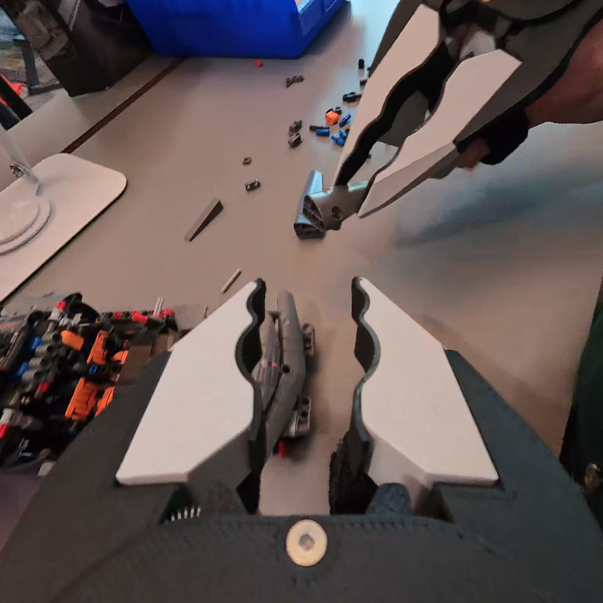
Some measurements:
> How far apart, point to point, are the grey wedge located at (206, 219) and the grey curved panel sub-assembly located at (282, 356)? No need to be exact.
approx 18 centimeters
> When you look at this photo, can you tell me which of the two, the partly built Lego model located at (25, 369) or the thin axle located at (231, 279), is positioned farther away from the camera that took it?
The thin axle, by depth.
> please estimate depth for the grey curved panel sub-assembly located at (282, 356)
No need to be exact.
Maybe 20 centimeters.
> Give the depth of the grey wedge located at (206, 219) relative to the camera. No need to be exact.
The grey wedge located at (206, 219) sits about 32 centimeters away.
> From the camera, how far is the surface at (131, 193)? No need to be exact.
About 37 centimeters from the camera.
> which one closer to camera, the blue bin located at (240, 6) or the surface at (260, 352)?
The surface at (260, 352), I think.
